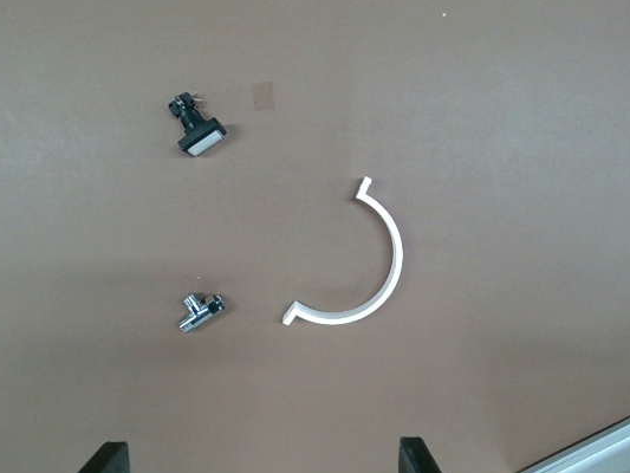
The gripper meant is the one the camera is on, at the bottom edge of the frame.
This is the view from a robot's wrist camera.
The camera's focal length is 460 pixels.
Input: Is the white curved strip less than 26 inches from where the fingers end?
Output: Yes
